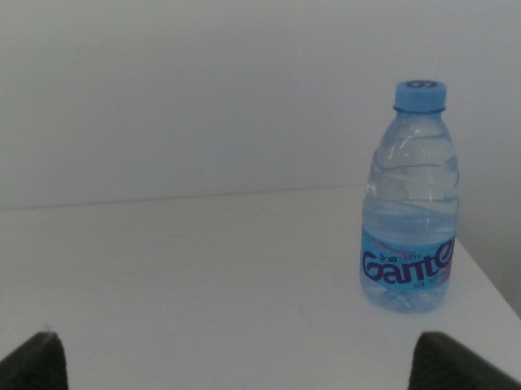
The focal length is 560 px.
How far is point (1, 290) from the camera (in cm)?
48.3
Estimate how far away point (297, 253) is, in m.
0.497
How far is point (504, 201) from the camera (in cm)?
62.7
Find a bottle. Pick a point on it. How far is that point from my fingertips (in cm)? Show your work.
Where the fingertips would meet: at (234, 379), depth ≈ 11.9 cm
Bottle: at (409, 229), depth ≈ 37.9 cm
Forward = object depth − fingertip depth = 37.9 − 11.9 = 26.0 cm
Right of the fingertips ≈ 13.3 cm
Down from the fingertips ≈ -3.0 cm
Distance = √(forward² + right² + down²) = √(26.0² + 13.3² + (-3.0)²) = 29.4 cm
